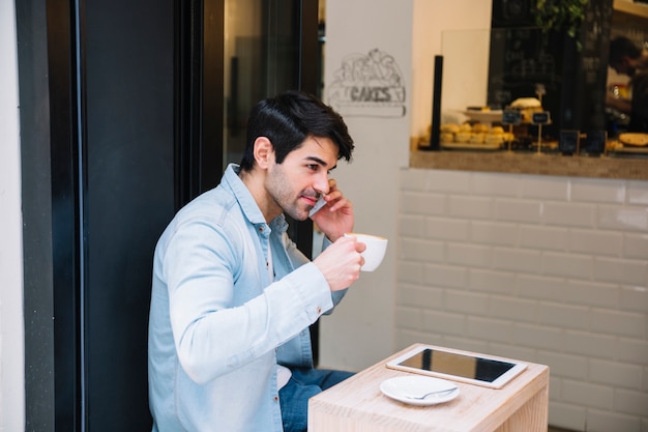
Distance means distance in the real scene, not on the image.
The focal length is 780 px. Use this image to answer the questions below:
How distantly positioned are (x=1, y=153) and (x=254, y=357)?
0.70 metres

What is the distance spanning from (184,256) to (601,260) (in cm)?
261

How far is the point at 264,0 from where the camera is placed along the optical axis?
7.89 feet

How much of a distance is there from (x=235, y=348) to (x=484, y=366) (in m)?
0.66

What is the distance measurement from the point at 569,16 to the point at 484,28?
0.54 m

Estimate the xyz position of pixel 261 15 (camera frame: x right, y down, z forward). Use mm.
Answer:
(-191, -613, 2395)

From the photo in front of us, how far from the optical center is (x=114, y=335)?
1.92 metres

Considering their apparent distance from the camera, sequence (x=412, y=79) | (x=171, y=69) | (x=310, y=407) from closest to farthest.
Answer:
(x=310, y=407) → (x=171, y=69) → (x=412, y=79)

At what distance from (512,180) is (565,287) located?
585 millimetres

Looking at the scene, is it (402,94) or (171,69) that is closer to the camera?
(171,69)

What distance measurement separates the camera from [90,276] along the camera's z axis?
71.9 inches

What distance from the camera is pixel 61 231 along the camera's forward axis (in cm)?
177

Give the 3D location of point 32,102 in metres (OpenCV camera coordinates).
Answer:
(-0.63, -0.25, 1.70)

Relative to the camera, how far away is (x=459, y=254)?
4121mm

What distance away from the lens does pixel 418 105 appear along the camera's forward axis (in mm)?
4234

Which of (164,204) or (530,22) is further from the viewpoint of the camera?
(530,22)

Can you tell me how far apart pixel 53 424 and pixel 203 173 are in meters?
0.74

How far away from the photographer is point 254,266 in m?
1.89

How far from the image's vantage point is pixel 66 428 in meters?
1.84

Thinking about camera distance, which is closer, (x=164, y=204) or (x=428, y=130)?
(x=164, y=204)

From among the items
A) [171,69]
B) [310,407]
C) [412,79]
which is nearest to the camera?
[310,407]

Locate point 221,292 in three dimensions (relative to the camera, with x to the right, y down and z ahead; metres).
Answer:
(-0.22, 0.16, 1.66)

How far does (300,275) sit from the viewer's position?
1.67 metres
